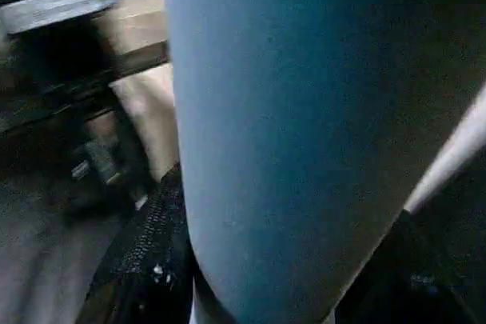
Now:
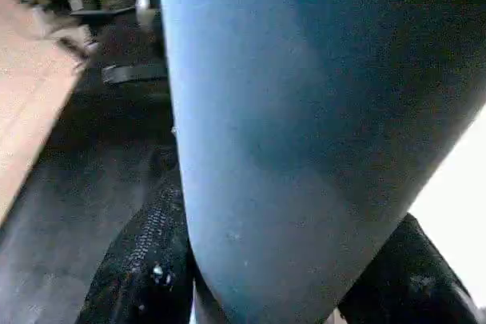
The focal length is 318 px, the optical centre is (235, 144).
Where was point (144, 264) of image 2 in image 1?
on the gripper
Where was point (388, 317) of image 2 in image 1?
on the gripper
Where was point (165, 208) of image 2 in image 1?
on the gripper
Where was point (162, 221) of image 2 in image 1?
on the gripper
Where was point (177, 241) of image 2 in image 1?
on the gripper
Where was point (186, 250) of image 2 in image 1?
on the gripper
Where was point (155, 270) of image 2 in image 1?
on the gripper
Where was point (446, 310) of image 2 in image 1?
on the gripper
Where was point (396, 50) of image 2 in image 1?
on the gripper
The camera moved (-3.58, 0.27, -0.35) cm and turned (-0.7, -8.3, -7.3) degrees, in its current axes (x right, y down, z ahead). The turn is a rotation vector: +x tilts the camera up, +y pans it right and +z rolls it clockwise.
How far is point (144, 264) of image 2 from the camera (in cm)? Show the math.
In image 1: it moves with the camera, so can't triangulate
Depth ≈ 6.4 cm
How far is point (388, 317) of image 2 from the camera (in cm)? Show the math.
In image 1: it moves with the camera, so can't triangulate
Depth ≈ 6.8 cm
